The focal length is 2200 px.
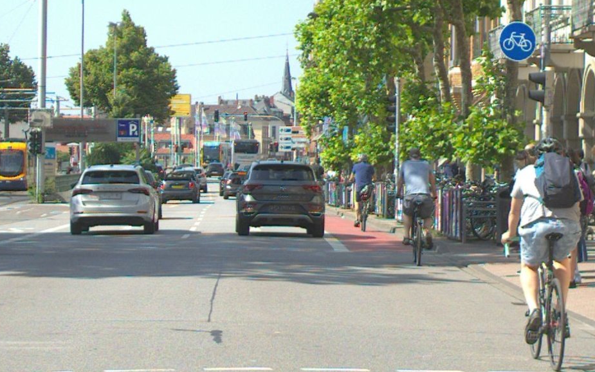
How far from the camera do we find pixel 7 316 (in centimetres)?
2002

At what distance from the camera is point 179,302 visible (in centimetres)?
2218

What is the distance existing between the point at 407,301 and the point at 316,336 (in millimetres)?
6011

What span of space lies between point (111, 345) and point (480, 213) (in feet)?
76.3

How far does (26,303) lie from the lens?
71.4ft

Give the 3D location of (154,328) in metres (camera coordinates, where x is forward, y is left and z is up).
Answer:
(18.44, 1.20, -1.18)

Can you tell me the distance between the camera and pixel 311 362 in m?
16.0

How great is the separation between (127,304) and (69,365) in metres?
6.37

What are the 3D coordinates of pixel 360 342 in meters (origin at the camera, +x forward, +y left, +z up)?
(17.61, -0.50, -1.24)

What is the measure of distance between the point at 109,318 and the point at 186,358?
4170 millimetres

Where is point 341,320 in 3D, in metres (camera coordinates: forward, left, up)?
(20.37, -0.41, -1.23)

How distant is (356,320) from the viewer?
20.4m

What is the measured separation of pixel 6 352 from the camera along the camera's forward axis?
16427mm

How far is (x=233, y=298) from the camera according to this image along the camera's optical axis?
75.3 ft

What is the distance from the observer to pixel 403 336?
18.4m

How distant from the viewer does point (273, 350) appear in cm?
1672
